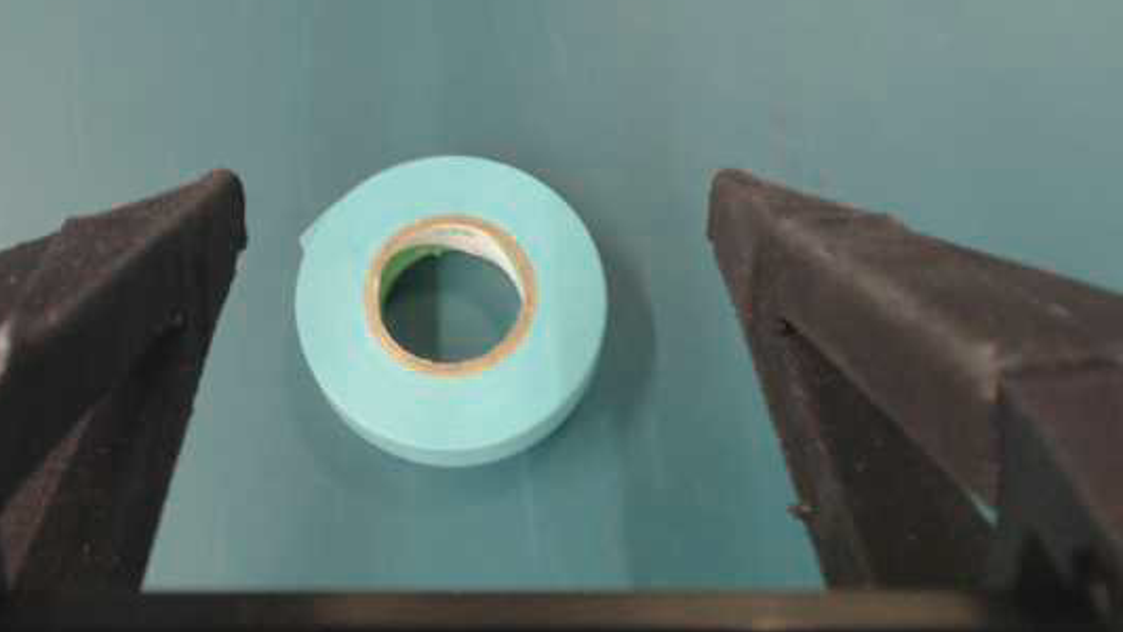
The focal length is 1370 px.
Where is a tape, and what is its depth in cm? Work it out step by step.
Pixel: (479, 409)
Edges: (296, 310), (605, 310)
Size in pixels = 605 - 296 = 309 px
Real size ≈ 5.3 cm
Distance from the camera = focal length × real size / size in pixels = 1370 × 5.3 / 309 = 23.5 cm
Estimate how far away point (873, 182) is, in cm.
25.1
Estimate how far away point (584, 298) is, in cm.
23.3
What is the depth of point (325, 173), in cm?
25.9
